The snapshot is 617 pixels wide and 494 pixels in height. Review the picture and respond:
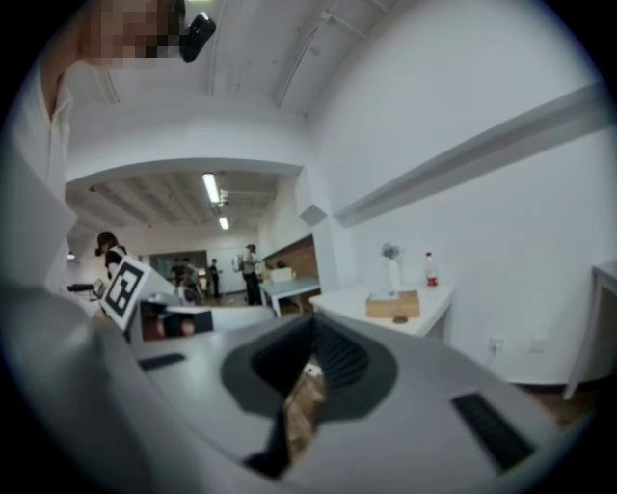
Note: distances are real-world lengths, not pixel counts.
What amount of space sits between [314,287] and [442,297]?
4.549 ft

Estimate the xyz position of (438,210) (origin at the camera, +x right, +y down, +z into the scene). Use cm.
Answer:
(77.8, -20.6, 71.6)

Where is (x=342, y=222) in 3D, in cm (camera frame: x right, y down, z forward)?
(33.3, -23.5, 151.9)

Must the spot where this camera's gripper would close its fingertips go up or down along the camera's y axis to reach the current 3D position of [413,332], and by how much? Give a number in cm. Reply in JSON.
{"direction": "down", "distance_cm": 24.1}

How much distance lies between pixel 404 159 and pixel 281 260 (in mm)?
3531

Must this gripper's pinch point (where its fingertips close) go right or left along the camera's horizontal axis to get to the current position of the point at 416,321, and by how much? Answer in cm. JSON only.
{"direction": "right", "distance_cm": 40.3}

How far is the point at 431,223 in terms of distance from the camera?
76.5 cm

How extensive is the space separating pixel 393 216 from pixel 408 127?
2.035 ft

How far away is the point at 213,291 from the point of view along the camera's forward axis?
5.03m

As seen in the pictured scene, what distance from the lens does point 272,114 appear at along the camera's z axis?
1.49m

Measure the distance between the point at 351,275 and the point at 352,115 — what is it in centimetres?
153.1

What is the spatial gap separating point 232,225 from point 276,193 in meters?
3.32

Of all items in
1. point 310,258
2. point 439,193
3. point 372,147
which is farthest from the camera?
point 310,258

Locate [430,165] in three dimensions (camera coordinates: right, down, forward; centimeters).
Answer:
(70.0, -46.5, 65.2)

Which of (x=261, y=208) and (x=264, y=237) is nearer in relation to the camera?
(x=261, y=208)

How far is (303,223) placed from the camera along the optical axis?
2229 millimetres

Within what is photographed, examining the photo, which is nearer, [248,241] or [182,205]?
[182,205]

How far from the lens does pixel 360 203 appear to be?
119.8 centimetres

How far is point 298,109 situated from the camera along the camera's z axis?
161.9cm

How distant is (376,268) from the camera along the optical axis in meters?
1.20

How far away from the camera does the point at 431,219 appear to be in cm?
76.1

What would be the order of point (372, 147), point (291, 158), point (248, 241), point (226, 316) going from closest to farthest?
1. point (226, 316)
2. point (372, 147)
3. point (291, 158)
4. point (248, 241)

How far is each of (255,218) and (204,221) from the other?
2.35m

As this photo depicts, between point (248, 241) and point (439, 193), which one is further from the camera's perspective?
point (248, 241)

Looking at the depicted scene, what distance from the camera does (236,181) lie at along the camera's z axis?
3.13 metres

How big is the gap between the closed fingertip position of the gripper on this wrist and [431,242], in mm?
1026

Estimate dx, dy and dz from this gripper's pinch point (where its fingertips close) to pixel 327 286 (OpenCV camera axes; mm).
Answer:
(183, 410, 1466)
